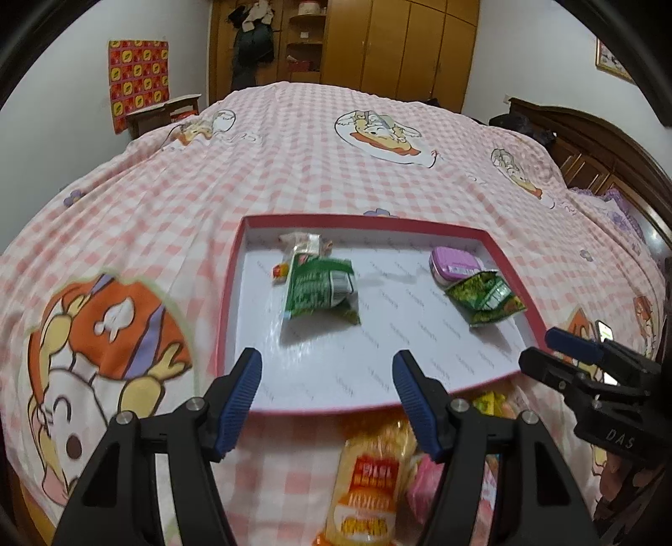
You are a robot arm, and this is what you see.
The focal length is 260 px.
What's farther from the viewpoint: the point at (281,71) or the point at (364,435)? point at (281,71)
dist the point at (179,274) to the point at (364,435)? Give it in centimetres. 18.3
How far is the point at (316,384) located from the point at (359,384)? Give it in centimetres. 3.0
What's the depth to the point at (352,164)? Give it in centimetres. 44.1
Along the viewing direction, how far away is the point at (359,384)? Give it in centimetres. 16.7
